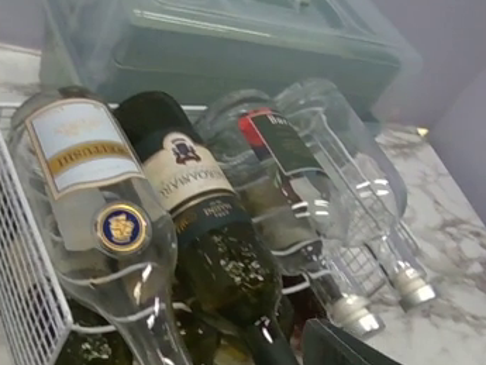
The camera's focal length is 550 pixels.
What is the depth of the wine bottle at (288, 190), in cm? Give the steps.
Actual size ~ 23.7 cm
Edges: (231, 94), (373, 332)
Size in pixels = sqrt((373 - 231)**2 + (332 - 94)**2) = 277 px
Depth = focal length * actual size / size in pixels = 550 * 23.7 / 277 = 47.1 cm
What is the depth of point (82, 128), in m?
0.381
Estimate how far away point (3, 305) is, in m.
0.463
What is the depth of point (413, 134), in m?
1.020
